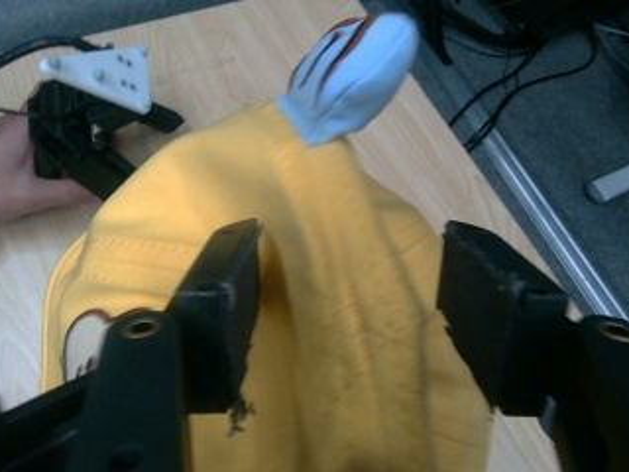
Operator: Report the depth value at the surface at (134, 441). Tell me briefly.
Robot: Roughly 1.9 inches from the viewpoint.
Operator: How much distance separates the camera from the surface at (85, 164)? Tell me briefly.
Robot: Close to 12.1 inches.
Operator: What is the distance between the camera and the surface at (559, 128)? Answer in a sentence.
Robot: It's roughly 53.4 inches from the lens.
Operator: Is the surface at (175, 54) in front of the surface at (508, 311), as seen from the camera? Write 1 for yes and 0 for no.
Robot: 0
